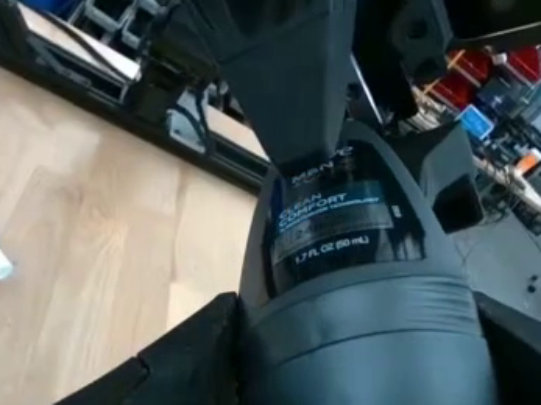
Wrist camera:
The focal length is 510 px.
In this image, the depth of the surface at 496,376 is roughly 8.0 centimeters.
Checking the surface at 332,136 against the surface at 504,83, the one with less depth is the surface at 332,136.
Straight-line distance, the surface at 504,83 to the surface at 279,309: 583.6 centimeters.
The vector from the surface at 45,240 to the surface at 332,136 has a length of 37.1 centimeters.
